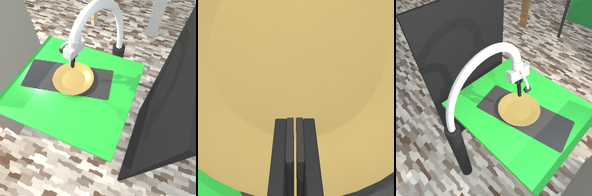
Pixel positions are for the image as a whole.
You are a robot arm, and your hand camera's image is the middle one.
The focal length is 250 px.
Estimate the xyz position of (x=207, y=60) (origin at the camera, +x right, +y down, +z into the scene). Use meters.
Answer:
(-0.076, -0.032, 0.218)

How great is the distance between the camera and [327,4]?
0.667 ft

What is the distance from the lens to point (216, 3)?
20.3 centimetres

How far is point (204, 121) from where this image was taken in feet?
0.746

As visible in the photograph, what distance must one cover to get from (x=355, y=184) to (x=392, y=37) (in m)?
0.132

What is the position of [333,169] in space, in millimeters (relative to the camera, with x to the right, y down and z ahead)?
(35, 67, 236)

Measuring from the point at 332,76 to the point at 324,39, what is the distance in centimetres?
3.2

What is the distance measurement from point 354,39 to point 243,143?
0.135 m

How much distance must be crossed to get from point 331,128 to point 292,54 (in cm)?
7.7

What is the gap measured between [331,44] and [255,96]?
80mm

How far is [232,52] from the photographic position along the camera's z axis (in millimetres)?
216

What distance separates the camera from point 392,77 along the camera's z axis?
21.8 cm

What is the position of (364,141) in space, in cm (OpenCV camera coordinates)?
(6.3, 3.9, 23.2)

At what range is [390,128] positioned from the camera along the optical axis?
225 millimetres

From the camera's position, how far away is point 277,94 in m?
0.227

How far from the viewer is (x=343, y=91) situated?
22.5cm

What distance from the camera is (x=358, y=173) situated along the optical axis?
0.762ft
